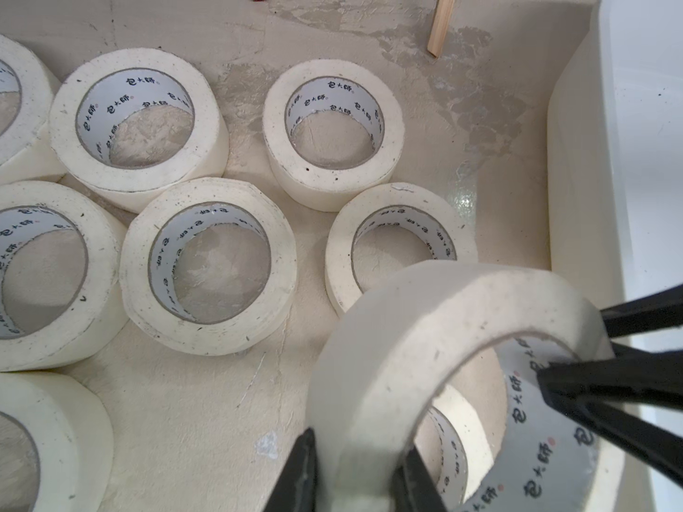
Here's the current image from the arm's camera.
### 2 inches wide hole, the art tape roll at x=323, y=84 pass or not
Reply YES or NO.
NO

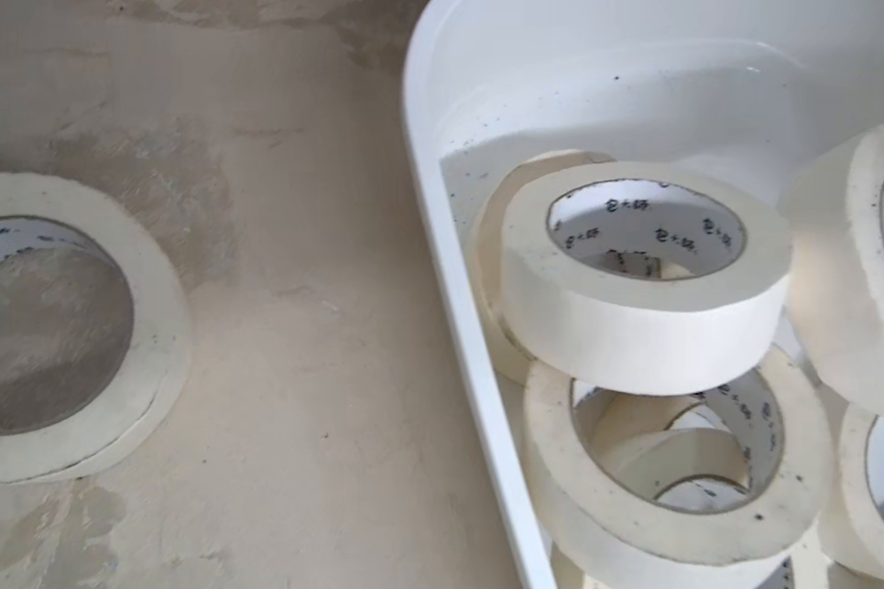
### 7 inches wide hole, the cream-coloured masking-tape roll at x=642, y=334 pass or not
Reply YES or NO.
YES

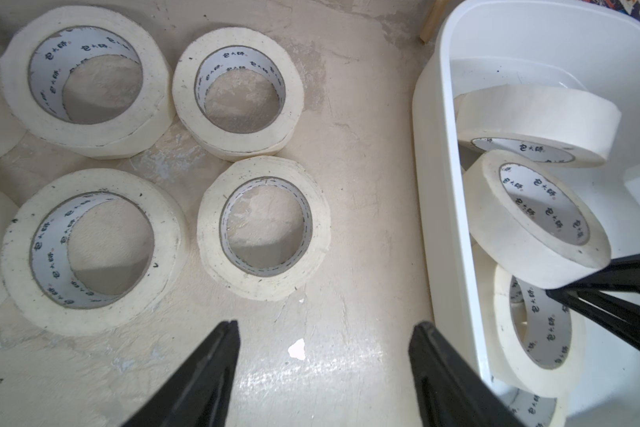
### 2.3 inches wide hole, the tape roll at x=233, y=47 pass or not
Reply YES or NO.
NO

